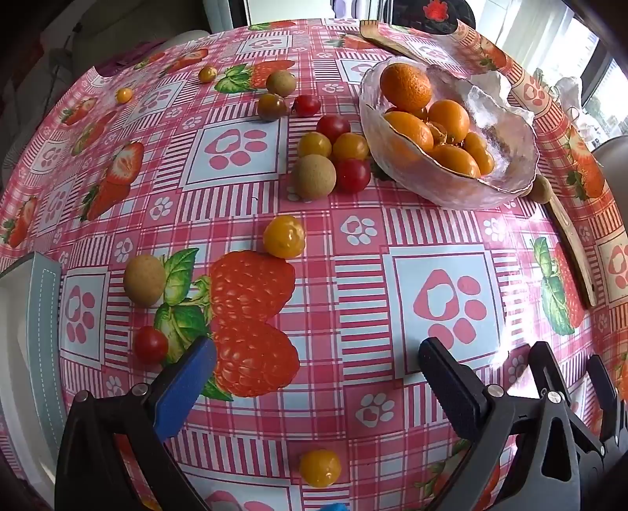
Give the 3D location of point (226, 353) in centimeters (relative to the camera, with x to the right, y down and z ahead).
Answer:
(-4.5, 4.2, 11.0)

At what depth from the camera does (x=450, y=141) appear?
0.434 feet

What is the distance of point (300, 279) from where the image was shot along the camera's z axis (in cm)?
12.2

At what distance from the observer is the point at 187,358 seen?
0.083 m

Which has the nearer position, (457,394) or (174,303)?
(457,394)

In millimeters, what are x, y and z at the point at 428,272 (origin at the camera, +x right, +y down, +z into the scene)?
(61, 2, 122)

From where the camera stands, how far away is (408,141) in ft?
0.287

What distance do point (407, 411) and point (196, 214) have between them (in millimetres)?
163

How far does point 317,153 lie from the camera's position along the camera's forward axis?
129 mm

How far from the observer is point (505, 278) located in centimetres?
12.0

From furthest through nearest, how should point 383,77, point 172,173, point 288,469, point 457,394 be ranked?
point 172,173 → point 383,77 → point 288,469 → point 457,394

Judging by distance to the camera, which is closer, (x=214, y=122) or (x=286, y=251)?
(x=286, y=251)

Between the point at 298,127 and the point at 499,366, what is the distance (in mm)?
209

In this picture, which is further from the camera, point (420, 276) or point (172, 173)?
point (172, 173)

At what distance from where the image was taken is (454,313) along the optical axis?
0.378ft

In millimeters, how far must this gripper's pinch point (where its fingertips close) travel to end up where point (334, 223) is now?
60

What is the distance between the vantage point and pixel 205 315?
0.115m

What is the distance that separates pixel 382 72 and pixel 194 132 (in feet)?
0.498

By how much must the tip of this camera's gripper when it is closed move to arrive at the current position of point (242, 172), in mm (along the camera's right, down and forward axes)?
(-48, -97, 13)

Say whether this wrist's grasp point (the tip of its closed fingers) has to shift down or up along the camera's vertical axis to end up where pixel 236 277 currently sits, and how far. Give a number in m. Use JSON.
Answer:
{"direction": "up", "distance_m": 0.030}

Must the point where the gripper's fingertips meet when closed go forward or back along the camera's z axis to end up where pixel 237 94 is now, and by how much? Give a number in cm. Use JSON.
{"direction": "forward", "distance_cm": 4.6}

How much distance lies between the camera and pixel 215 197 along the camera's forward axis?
5.42 inches

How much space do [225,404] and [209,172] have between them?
5.61 inches

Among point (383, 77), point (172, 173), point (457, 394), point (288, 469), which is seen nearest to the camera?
point (457, 394)

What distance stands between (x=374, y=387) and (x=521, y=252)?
137mm

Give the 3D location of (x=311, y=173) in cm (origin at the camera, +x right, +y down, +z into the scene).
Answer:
(-0.2, -4.8, 11.7)

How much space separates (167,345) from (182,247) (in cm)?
5.8
